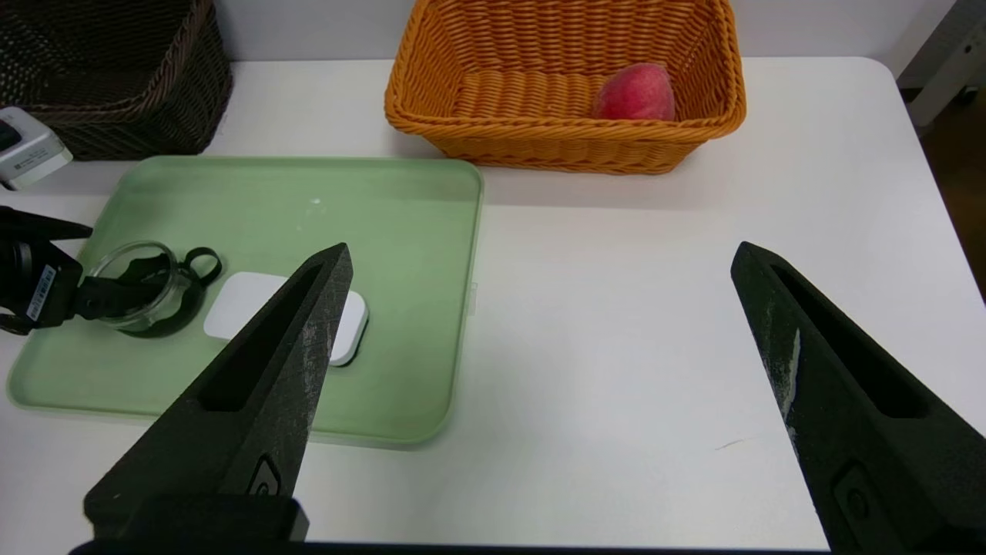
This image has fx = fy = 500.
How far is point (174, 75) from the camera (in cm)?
45.0
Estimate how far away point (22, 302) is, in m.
0.33
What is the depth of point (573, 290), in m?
0.42
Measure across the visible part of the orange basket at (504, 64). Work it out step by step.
Actual span: about 29.3 cm
Opposite edges: (388, 86), (743, 86)
Apparent span = 743 - 388 = 355 px
